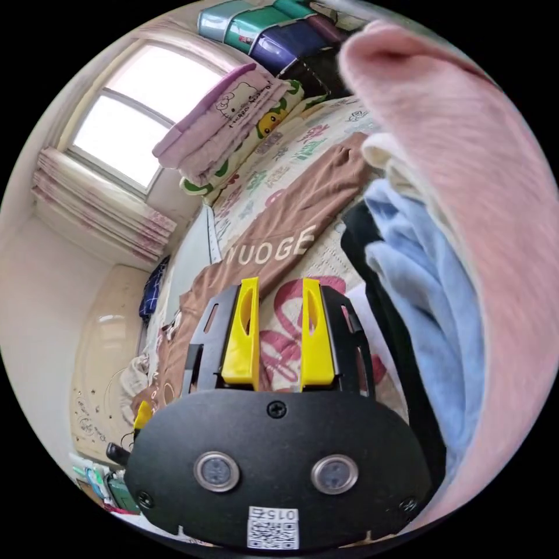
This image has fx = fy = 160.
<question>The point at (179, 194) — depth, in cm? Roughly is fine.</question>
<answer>around 181 centimetres</answer>
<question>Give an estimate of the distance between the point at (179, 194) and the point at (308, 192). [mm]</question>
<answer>around 2220 millimetres</answer>
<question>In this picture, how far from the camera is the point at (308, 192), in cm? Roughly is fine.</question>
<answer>around 44 centimetres</answer>
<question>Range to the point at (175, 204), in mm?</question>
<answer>around 1885 millimetres</answer>
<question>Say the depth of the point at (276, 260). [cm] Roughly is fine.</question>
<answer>around 42 centimetres</answer>
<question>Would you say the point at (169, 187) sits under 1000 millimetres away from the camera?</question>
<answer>no</answer>
